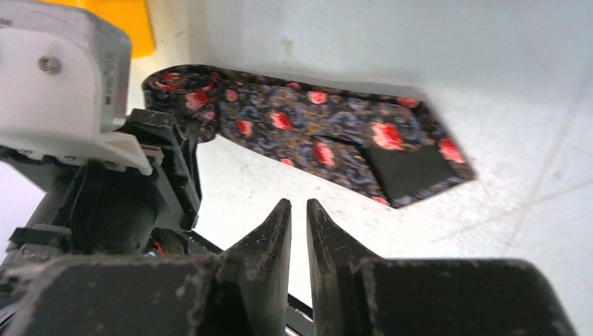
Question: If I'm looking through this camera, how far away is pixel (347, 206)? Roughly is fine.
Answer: 24 cm

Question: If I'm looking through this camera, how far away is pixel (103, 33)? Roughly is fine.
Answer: 11 cm

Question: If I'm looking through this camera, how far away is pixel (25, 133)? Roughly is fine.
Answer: 10 cm

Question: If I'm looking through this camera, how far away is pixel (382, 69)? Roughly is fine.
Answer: 18 cm

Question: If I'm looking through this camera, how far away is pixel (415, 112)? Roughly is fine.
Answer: 18 cm

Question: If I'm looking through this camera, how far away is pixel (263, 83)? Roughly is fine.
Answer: 23 cm

